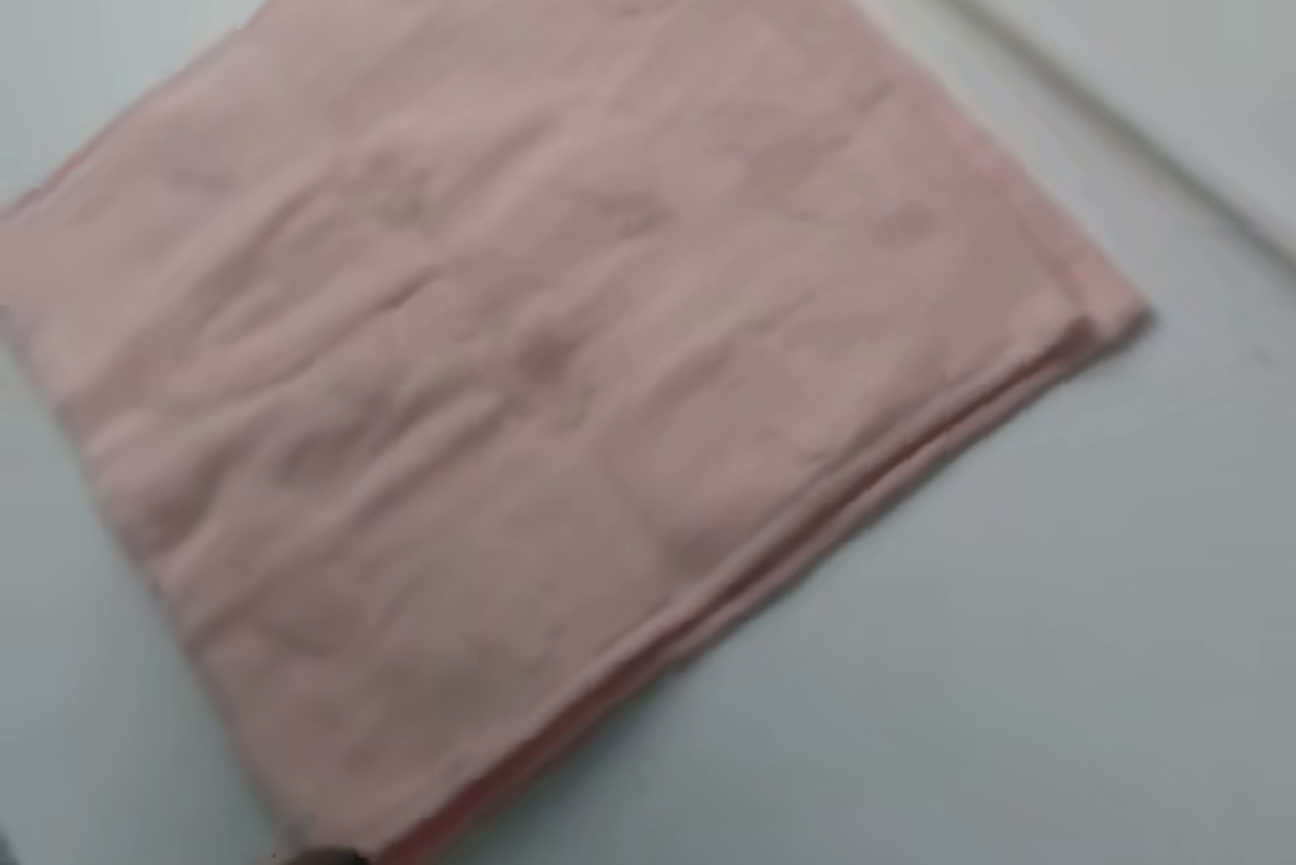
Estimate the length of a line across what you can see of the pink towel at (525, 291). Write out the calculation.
Physical size ≈ 22.5 cm
Edge pixels: (153, 576), (871, 29)
Size in pixels = √((871 − 153)² + (576 − 29)²) = 903 px
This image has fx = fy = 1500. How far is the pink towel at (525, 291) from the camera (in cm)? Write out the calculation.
Distance = focal length × physical size ÷ size in pixels = 1500 × 22.5 ÷ 903 = 37.4 cm
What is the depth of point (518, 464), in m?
0.361
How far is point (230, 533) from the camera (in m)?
0.380
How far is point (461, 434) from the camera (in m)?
0.365
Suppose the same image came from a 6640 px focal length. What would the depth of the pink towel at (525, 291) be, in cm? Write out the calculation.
Distance = focal length × physical size ÷ size in pixels = 6640 × 22.5 ÷ 903 = 165.4 cm
